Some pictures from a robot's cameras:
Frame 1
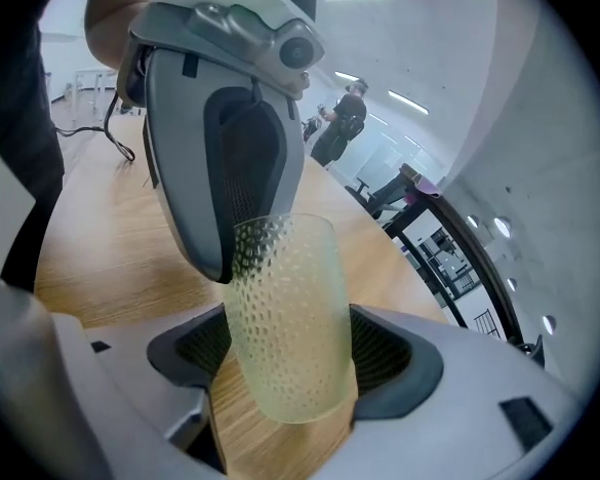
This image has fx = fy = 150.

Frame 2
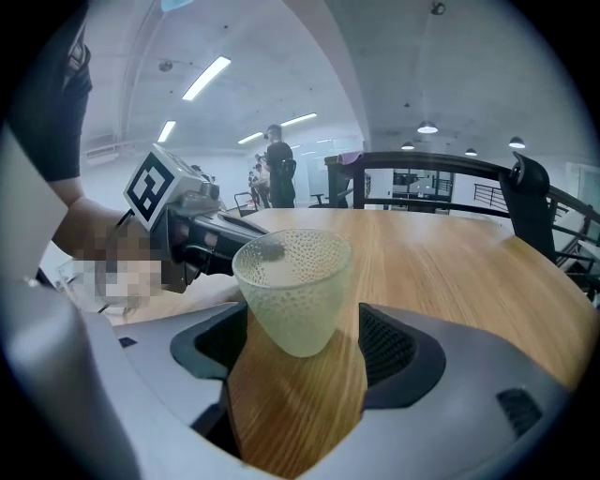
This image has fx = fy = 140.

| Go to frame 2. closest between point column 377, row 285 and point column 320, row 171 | point column 377, row 285 |
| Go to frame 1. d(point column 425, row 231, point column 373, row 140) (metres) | 4.32 |
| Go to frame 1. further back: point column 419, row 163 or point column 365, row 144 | point column 365, row 144 |
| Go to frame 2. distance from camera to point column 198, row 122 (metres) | 3.25 |
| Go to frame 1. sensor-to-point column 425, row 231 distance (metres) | 5.67 |
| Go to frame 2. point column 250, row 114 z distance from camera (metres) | 3.75 |
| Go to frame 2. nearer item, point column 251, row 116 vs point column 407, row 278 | point column 407, row 278 |
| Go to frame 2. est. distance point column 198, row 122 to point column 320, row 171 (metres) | 4.74 |
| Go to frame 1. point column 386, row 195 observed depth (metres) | 0.69 |
